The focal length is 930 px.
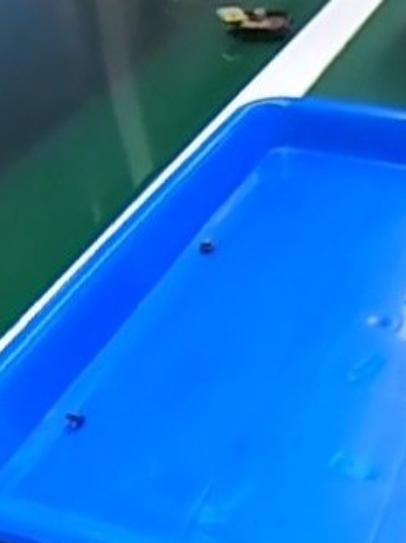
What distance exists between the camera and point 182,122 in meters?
1.363

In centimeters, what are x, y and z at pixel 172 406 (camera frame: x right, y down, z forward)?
(-1.2, 5.3, 36.7)

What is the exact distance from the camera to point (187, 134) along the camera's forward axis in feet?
4.484

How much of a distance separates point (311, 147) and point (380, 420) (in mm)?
223

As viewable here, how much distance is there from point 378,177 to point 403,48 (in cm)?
19.1

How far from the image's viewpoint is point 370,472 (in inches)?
12.94

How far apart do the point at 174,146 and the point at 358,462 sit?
1.031 metres

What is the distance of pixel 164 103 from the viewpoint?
4.357 feet

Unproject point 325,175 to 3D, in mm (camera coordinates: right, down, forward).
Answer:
(70, -54, 526)

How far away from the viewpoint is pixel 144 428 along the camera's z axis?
1.170 feet

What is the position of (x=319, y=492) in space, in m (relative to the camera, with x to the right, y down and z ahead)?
(0.041, 0.078, 0.325)

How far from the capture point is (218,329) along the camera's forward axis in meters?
0.414

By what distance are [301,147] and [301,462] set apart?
9.69 inches

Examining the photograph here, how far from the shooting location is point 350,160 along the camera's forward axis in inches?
20.74

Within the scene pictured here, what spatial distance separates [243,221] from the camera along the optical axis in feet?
1.624

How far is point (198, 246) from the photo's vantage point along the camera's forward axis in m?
0.463
